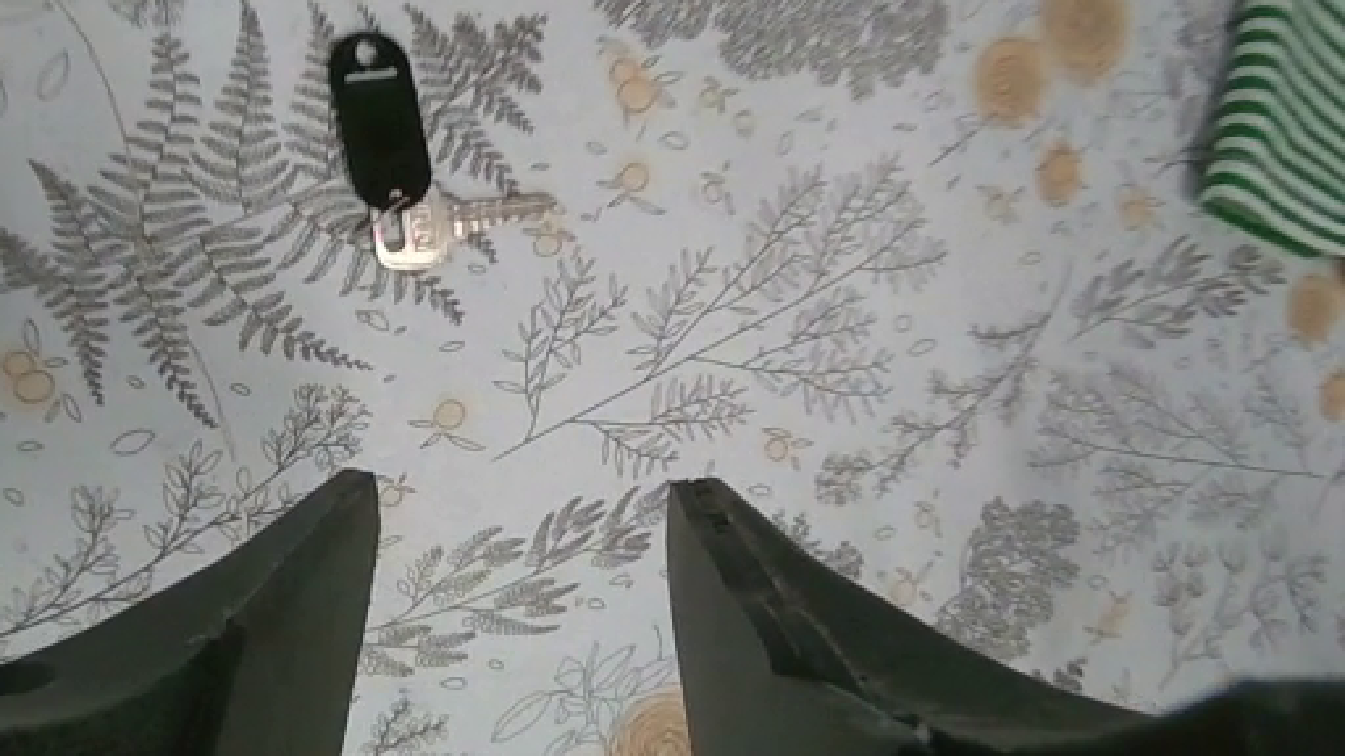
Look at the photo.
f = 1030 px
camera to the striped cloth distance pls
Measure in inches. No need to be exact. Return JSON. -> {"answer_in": 15}
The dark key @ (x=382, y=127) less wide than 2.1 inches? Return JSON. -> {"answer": true}
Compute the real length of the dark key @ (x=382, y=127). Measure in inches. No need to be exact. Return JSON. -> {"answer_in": 2}
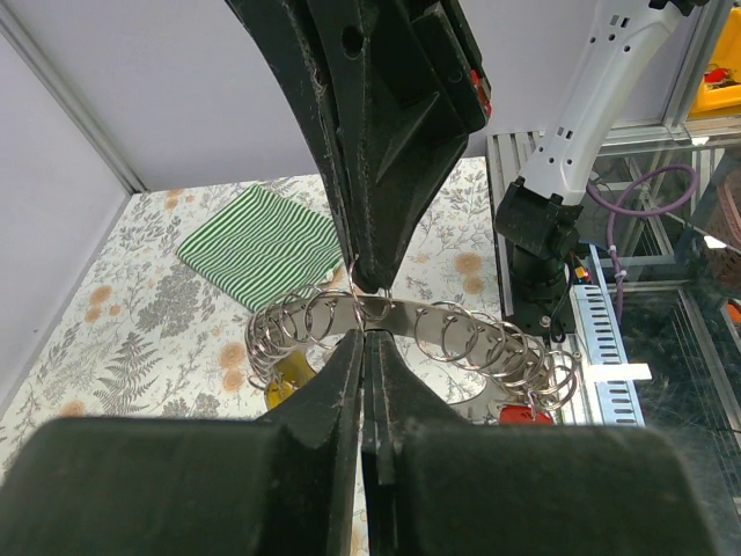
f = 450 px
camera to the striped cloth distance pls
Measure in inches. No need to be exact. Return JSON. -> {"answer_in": 29}
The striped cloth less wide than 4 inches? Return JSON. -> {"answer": false}
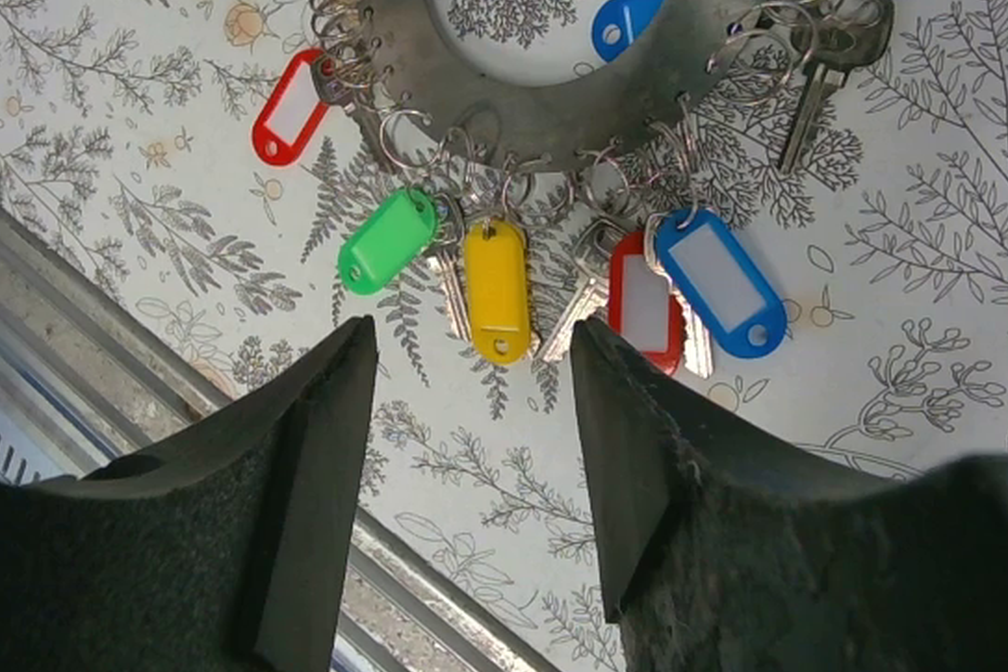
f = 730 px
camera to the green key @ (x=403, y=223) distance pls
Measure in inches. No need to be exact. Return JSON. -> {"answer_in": 10}
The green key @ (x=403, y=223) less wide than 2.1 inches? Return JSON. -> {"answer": true}
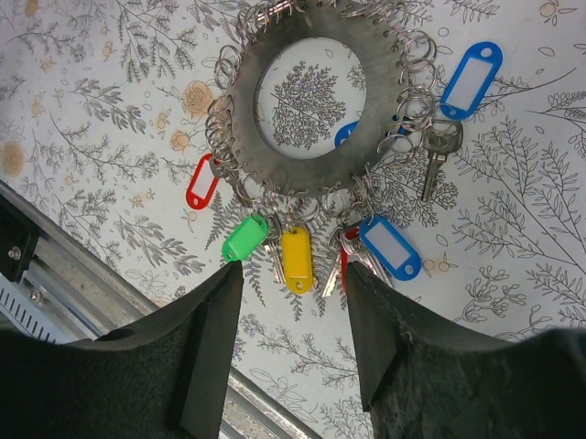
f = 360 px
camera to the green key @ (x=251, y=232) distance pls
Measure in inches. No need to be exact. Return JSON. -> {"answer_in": 11}
